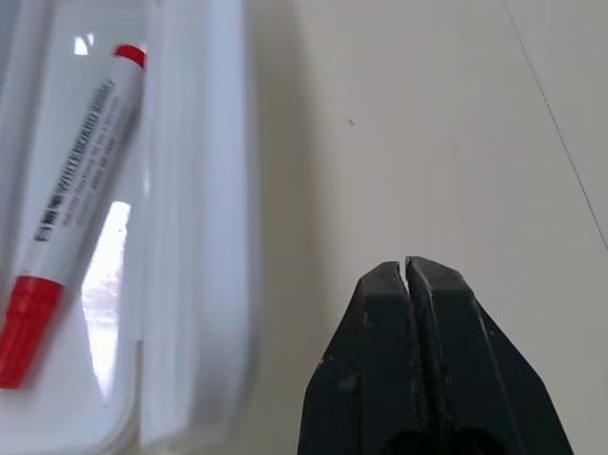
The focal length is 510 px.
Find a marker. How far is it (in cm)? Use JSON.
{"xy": [50, 263], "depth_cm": 15.6}
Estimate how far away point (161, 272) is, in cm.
16.1
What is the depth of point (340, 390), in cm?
6.5
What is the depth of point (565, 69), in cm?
26.1
